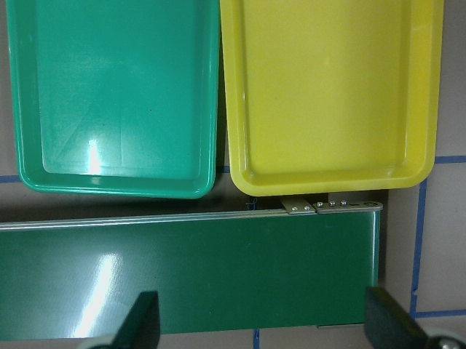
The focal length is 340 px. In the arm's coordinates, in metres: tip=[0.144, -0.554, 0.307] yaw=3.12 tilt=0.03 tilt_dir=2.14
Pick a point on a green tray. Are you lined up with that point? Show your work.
Green tray: pixel (115, 83)
Spot straight below the gripper: (241, 190)
Offset right in the picture ≈ -0.157 m
Offset up in the picture ≈ 0.142 m
Picture right, in the arm's axes = (cos(yaw), sin(yaw)) = (cos(3.12), sin(3.12)) = (-1.000, 0.022)
Picture up, in the arm's axes = (-sin(yaw), cos(yaw)) = (-0.022, -1.000)
Move = offset right × picture right + offset up × picture up = -0.157 × (-1.000, 0.022) + 0.142 × (-0.022, -1.000) = (0.154, -0.145) m
Target = tip + move = (0.144, -0.554) + (0.154, -0.145) = (0.298, -0.699) m
Length of the move = √(0.154² + (-0.145)²) = 0.212 m
Lined up (within 0.02 m)? 0.212 ≥ 0.02, so no
